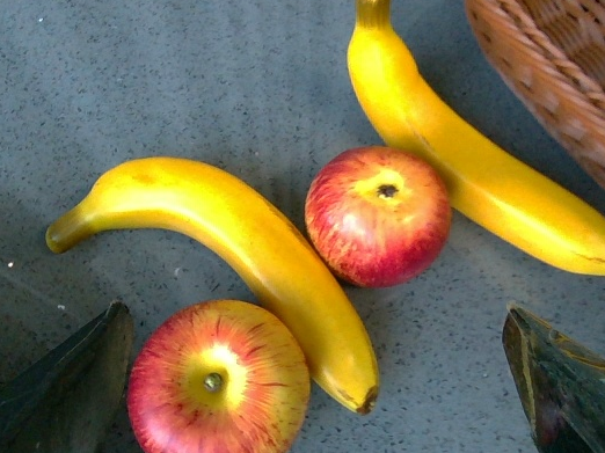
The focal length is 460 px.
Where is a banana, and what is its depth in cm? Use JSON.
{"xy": [509, 198], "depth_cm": 23.6}
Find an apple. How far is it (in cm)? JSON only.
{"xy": [218, 391], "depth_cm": 17.4}
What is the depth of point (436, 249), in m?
0.214
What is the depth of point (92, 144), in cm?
29.4
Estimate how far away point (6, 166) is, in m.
0.287
